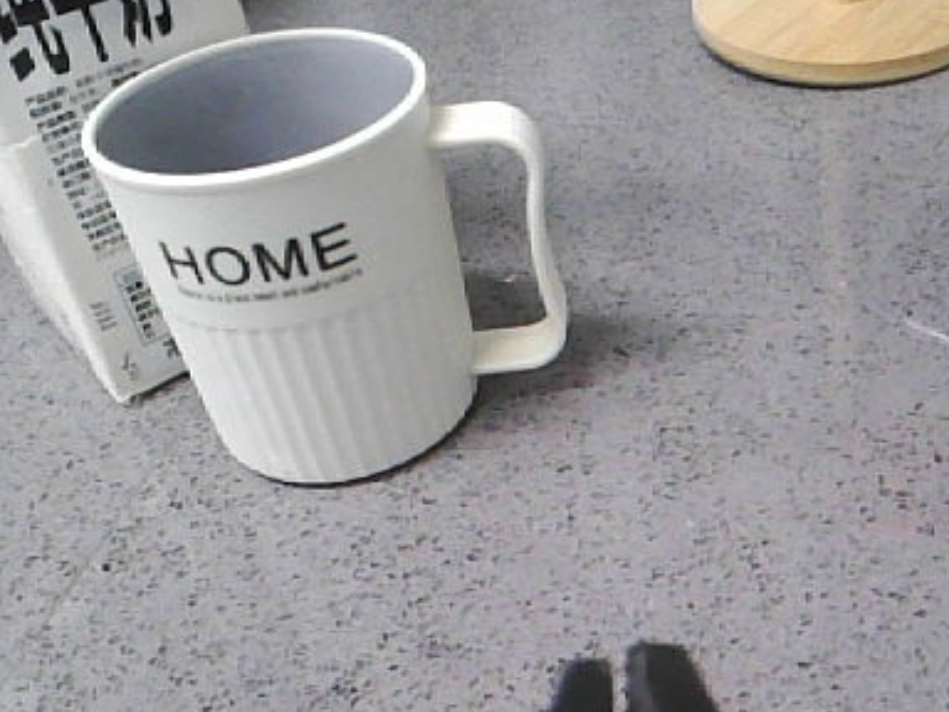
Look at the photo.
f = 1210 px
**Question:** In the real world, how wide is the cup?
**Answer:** 102 mm

